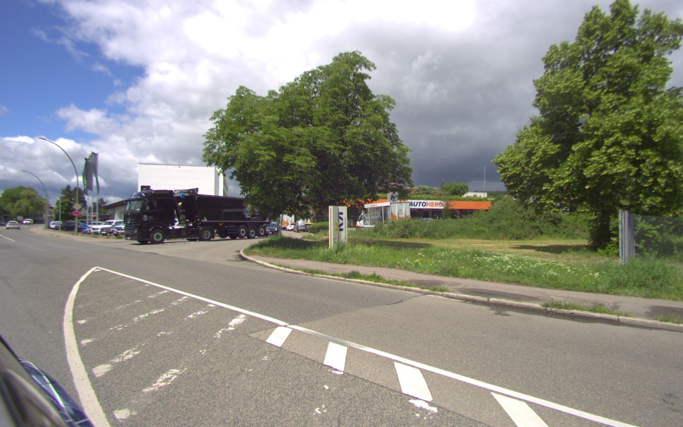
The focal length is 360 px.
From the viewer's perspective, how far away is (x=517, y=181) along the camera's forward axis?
823 inches

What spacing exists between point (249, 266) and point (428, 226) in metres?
22.5

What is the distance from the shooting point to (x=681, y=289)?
752cm

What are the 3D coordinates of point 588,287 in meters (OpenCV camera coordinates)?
(5.58, 1.63, 8.17)

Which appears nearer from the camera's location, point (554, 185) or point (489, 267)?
point (489, 267)

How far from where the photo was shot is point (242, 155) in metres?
16.7

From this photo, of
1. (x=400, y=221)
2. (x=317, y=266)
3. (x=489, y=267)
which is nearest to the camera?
(x=489, y=267)

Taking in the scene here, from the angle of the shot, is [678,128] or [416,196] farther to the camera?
[416,196]

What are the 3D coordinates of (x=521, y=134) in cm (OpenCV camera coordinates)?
(993, -423, 1993)

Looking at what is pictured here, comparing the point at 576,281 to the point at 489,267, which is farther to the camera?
the point at 489,267

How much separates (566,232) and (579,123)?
18.7m

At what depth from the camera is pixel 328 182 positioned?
56.1ft

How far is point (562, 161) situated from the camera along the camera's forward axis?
1792 cm

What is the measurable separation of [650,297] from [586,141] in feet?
37.0

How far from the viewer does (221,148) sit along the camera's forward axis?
1709cm

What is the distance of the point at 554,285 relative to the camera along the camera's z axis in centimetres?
873

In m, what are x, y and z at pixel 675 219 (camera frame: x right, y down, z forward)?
(13.94, 0.24, 15.12)

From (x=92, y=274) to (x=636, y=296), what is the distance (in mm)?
13296

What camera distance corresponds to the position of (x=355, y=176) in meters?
18.4

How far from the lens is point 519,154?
1896 centimetres

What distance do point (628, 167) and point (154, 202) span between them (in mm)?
26645

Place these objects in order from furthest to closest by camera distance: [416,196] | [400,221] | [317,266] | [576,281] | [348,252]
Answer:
[416,196]
[400,221]
[348,252]
[317,266]
[576,281]

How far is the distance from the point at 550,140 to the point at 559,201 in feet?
9.68
